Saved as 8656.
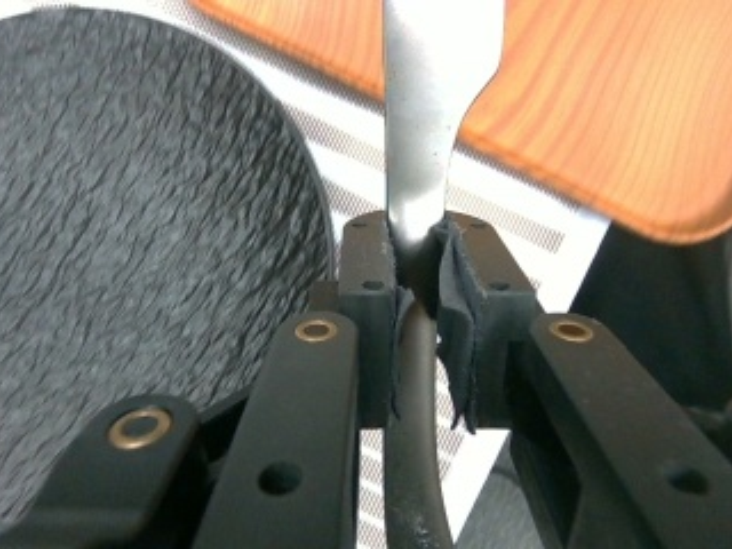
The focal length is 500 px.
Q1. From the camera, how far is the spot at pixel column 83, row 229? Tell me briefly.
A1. 8.4 inches or so.

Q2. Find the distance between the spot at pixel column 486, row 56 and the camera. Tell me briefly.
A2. 3.4 inches or so.

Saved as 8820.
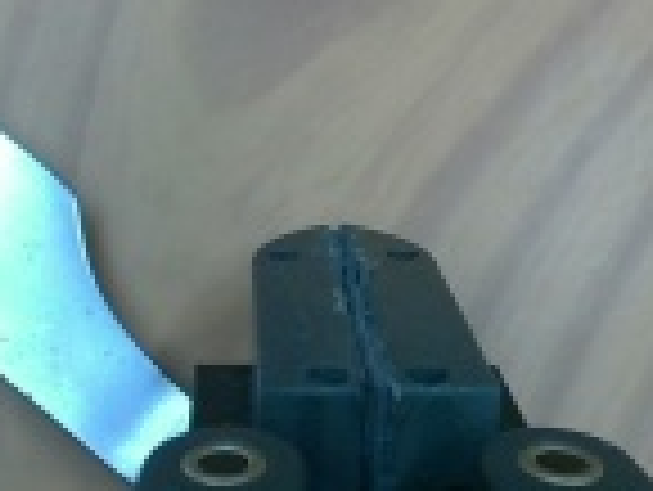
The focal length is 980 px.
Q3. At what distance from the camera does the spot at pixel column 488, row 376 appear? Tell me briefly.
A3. Maybe 3.2 inches.

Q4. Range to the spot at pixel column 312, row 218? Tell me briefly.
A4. About 4.5 inches from the camera.

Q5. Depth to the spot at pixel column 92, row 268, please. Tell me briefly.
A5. Roughly 4.4 inches.

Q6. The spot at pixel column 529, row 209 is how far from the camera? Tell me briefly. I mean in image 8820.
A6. 4.6 inches.

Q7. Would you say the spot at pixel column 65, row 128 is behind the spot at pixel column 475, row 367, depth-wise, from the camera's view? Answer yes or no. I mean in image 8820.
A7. yes

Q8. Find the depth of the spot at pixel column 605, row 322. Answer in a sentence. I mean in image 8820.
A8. The spot at pixel column 605, row 322 sits about 4.5 inches away.

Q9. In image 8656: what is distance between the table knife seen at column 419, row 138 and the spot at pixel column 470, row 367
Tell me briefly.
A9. Around 1.7 inches, point to point.

